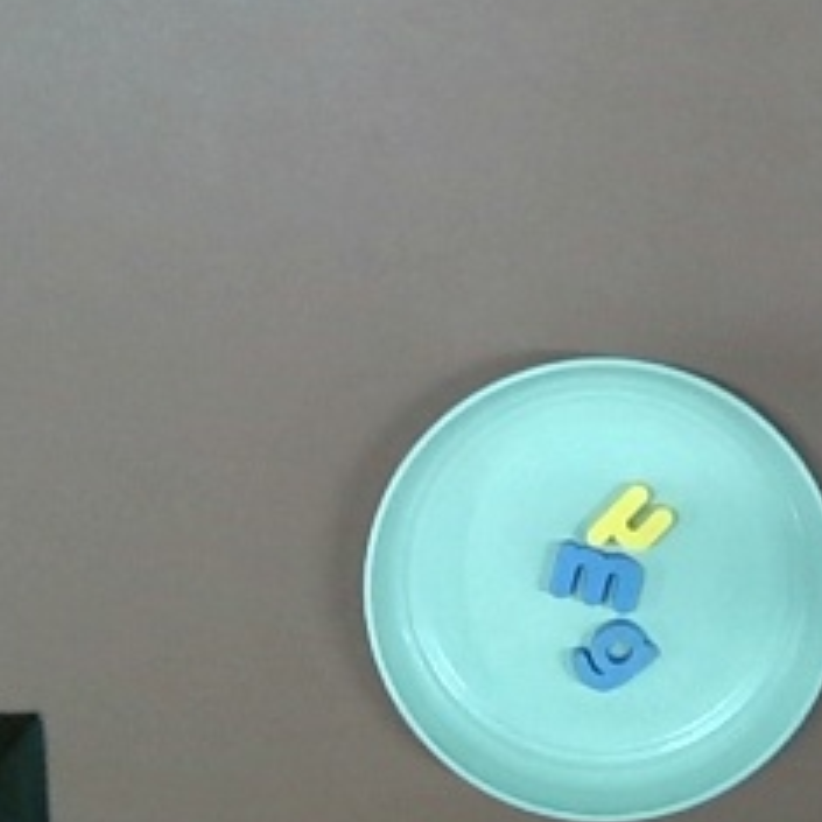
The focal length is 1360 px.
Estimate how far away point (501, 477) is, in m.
0.58
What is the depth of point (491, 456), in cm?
58.2
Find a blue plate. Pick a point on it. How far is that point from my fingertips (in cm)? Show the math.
Where the fingertips would meet: pixel (450, 793), depth ~ 16.4 cm
Blue plate: pixel (582, 722), depth ~ 59.0 cm
Forward = object depth - fingertip depth = 59.0 - 16.4 = 42.6 cm
Right of the fingertips ~ 3.1 cm
Down from the fingertips ~ 13.0 cm
Distance = sqrt(forward**2 + right**2 + down**2) = sqrt(42.6**2 + 3.1**2 + 13.0**2) = 44.6 cm
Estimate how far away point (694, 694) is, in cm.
58.7
